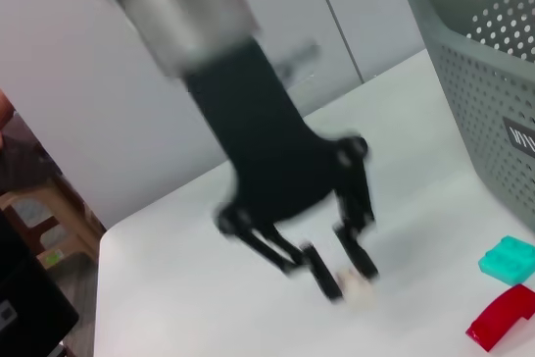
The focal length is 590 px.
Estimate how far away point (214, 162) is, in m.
0.761
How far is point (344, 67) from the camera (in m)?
0.759
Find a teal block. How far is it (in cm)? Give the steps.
Location: (512, 260)
Edge pixels: (495, 277), (529, 244)
Size in pixels = √((529 − 495)² + (277 − 244)²) = 47 px
Real size ≈ 3.2 cm
Depth = focal length × real size / size in pixels = 590 × 3.2 / 47 = 40.2 cm
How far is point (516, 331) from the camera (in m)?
0.357
